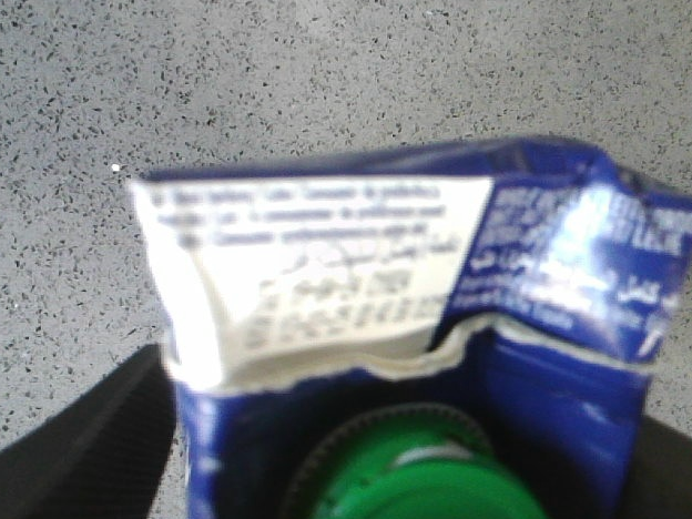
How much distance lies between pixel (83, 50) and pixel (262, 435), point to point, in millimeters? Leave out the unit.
235
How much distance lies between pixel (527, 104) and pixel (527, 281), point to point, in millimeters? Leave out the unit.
246
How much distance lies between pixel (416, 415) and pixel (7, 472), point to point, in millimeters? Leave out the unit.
50
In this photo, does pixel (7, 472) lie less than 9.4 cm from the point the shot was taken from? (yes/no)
Yes.
